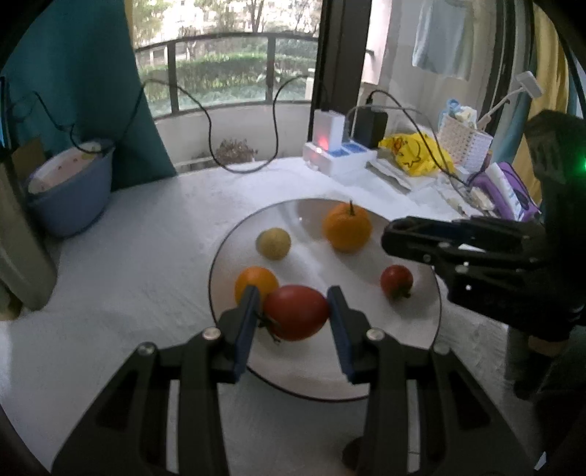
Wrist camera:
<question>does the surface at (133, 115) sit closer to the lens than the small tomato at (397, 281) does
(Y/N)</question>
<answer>N</answer>
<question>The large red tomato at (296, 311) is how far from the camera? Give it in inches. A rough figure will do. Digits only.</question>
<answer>4</answer>
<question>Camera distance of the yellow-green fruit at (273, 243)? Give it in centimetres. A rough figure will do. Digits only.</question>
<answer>18</answer>
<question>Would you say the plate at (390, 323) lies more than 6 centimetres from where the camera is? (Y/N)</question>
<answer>Y</answer>
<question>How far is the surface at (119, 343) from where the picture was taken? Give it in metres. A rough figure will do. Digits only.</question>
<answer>0.12</answer>
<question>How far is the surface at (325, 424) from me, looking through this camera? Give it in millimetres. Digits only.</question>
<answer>101</answer>
